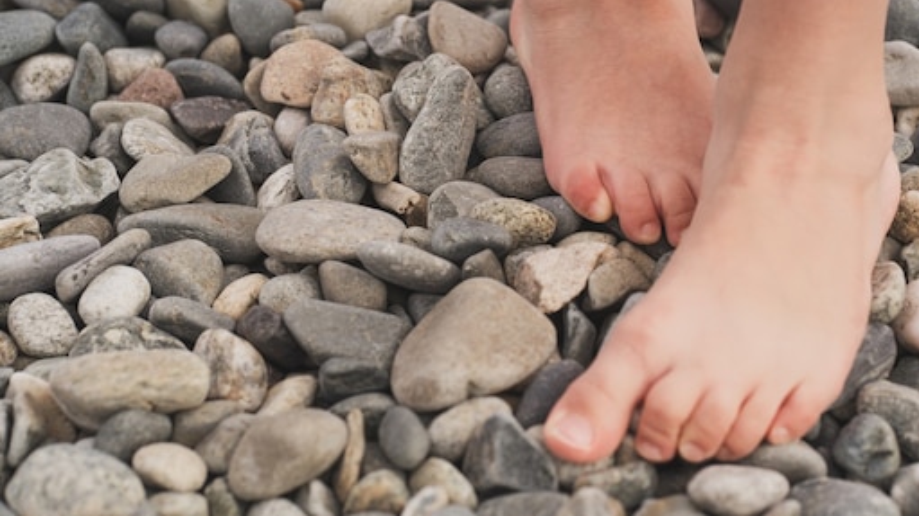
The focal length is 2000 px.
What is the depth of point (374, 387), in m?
0.79
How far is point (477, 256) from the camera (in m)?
0.83
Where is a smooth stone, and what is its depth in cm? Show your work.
Position in the image: (470, 347)
Edges: (392, 385), (540, 313)
Size in the image = sqrt((540 - 392)^2 + (385 - 313)^2) = 165 px
True size ≈ 6.4 cm
Distance from the camera = focal length * true size / size in the image = 2000 * 6.4 / 165 = 77.6 cm
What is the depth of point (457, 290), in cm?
80.8
